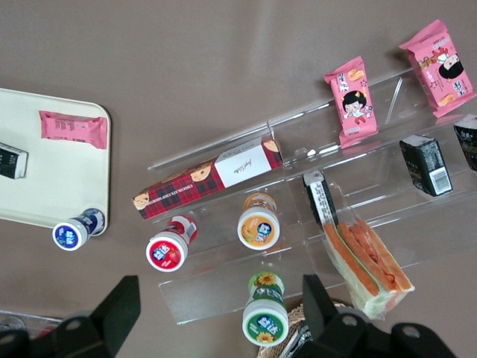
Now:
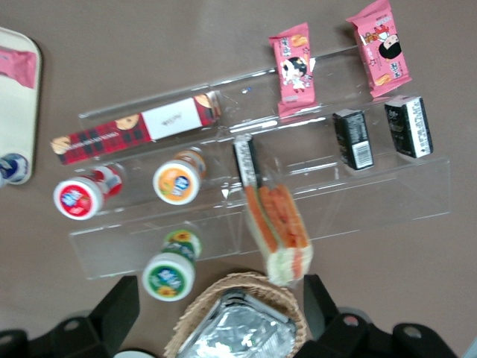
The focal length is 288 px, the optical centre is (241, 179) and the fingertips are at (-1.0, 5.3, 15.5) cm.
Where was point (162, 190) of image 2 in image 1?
[246, 237]
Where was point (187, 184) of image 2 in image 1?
[269, 230]
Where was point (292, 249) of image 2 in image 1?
[394, 291]
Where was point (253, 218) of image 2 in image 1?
[341, 259]
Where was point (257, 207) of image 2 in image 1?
[343, 247]
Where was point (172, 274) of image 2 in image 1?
[270, 320]
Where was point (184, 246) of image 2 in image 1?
[273, 290]
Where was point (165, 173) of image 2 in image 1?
[247, 221]
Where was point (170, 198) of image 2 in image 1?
[253, 244]
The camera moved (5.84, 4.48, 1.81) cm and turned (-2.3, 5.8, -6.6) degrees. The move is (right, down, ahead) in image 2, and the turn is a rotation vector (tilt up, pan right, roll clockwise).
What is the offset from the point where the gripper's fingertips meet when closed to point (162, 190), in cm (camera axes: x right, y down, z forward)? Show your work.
Match in image 1: (246, 237)
Lens distortion: small
Without the rotation = (246, 237) rotated by (2.3, -5.8, 6.6) degrees = (211, 224)
Disparity in x = 211 - 162 = 49 px
Pixels from centre = 211 - 241 = -30 px
Depth = (focal length * move right - pixels from centre * move ahead) / disparity = (288 * 5.84 - (-30) * 1.81) / 49 = (1681.92 - (-54.3)) / 49 = 1736.22 / 49 = 35.4 cm
Right of the camera = (x - centre x) * depth / focal length = (162 - 241) * 35.4 / 288 = -9.7 cm
Down from the camera = (y - centre y) * depth / focal length = (190 - 179) * 35.4 / 288 = 1.4 cm
From the fingertips = (right, down, depth) - fingertips = (-9.7, 1.4, 35.4) - (-1.0, 5.3, 15.5) = (-8.7, -3.9, 19.9) cm
Between the fingers? no
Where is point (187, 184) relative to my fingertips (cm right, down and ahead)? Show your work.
Match in image 1: (269, 230)
Lens distortion: small
Without the rotation = (269, 230) rotated by (2.3, -5.8, 6.6) degrees = (234, 219)
Disparity in x = 234 - 187 = 47 px
Pixels from centre = 234 - 241 = -7 px
Depth = (focal length * move right - pixels from centre * move ahead) / disparity = (288 * 5.84 - (-7) * 1.81) / 47 = (1681.92 - (-12.67)) / 47 = 1694.59 / 47 = 36.1 cm
Right of the camera = (x - centre x) * depth / focal length = (187 - 241) * 36.1 / 288 = -6.8 cm
Down from the camera = (y - centre y) * depth / focal length = (184 - 179) * 36.1 / 288 = 0.6 cm
From the fingertips = (right, down, depth) - fingertips = (-6.8, 0.6, 36.1) - (-1.0, 5.3, 15.5) = (-5.8, -4.7, 20.6) cm
Between the fingers? no
